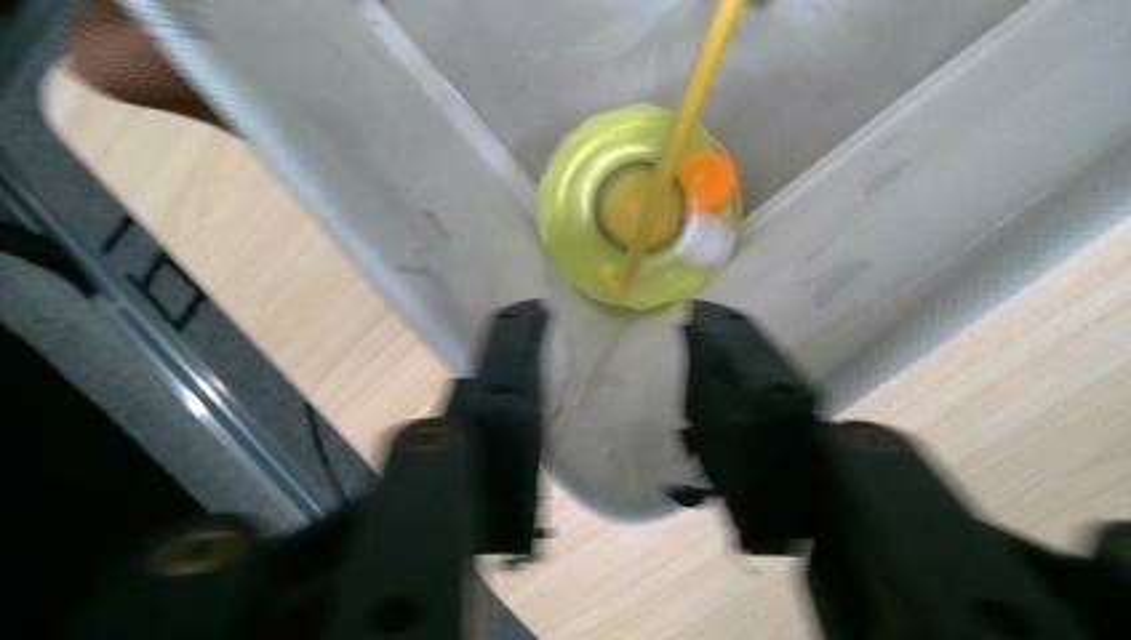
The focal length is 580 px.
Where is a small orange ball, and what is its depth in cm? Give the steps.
Position in the image: (708, 177)
Edges: (695, 153), (720, 203)
Span in pixels = sqrt((720 - 695)^2 + (203 - 153)^2) = 56 px
Real span: about 2.2 cm
Depth = focal length * real span / span in pixels = 580 * 2.2 / 56 = 22.8 cm
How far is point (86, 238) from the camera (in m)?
1.075
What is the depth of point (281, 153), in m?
0.118
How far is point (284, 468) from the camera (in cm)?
113.8
